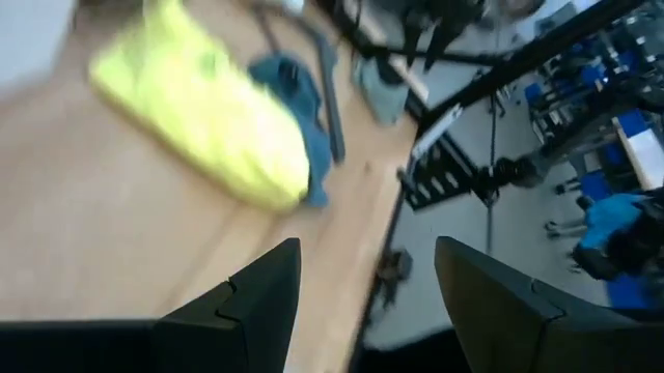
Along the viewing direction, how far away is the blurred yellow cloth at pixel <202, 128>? 37.7 cm, roughly.
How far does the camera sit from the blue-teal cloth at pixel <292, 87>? Maybe 50.7 cm.
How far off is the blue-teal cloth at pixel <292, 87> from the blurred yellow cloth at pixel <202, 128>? About 17.7 cm, straight-line.
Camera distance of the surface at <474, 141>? Approximately 359.4 cm.
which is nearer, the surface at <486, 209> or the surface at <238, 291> That's the surface at <238, 291>.
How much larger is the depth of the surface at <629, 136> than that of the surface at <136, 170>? About 397.7 cm.
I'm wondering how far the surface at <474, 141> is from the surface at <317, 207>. Somewhere around 348.9 cm.
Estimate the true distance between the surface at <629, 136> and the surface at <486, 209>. Roughly 278.2 cm in a straight line.
